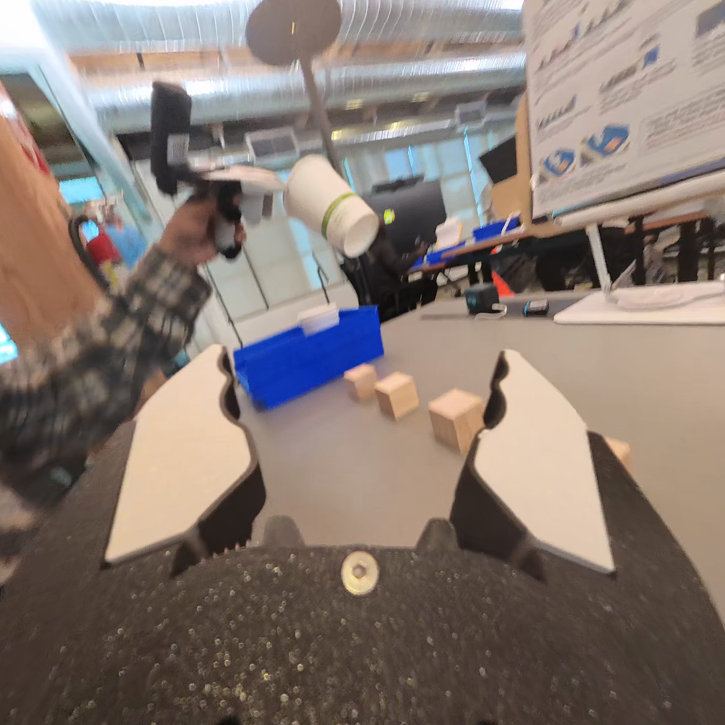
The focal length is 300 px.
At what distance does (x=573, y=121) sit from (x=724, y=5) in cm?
14.6

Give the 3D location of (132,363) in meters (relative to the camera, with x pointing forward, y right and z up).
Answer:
(0.446, -0.337, -0.002)

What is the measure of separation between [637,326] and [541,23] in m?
0.462

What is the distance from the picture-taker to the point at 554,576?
5.3 cm

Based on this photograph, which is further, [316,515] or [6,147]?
[6,147]

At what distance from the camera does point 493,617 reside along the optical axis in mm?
45

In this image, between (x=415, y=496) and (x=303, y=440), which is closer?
(x=415, y=496)

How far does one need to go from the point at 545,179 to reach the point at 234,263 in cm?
523.8

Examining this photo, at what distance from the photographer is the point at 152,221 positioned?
419.8cm

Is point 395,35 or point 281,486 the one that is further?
point 395,35

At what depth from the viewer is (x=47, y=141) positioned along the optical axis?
320.0cm

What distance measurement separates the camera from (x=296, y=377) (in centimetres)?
56.3

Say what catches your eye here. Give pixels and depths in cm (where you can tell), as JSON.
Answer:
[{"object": "plaid sleeve", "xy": [98, 353], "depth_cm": 41.9}, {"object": "bin", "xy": [306, 364], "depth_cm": 56.8}, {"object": "table", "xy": [549, 372]}]

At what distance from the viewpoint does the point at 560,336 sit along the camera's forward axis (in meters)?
0.461

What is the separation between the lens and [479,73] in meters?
3.997

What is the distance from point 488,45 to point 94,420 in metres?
5.993

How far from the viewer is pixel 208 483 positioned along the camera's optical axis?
66mm

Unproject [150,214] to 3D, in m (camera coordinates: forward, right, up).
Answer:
(4.164, -2.903, 2.029)
